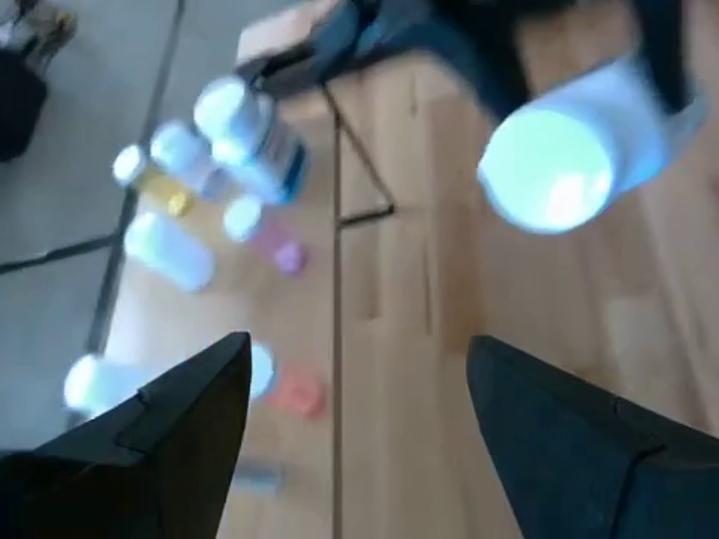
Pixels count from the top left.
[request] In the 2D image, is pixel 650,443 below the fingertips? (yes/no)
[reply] yes
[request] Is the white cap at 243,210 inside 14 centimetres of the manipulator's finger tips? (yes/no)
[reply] no
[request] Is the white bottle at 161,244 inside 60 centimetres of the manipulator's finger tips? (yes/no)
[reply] yes
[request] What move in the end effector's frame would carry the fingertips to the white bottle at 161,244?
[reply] left 11.9 centimetres, down 3.6 centimetres, forward 21.0 centimetres
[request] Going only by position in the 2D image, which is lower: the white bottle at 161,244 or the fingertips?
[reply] the fingertips
